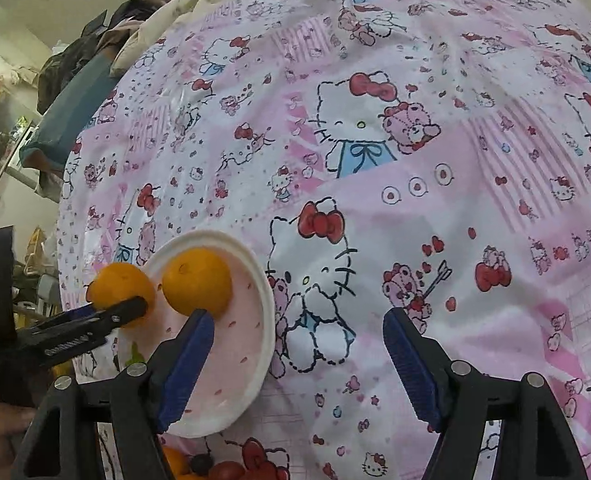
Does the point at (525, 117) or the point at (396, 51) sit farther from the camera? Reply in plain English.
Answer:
The point at (396, 51), I'd say.
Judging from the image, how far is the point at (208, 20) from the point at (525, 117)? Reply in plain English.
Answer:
The distance is about 0.657 m.
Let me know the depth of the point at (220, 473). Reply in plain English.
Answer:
0.165 m.
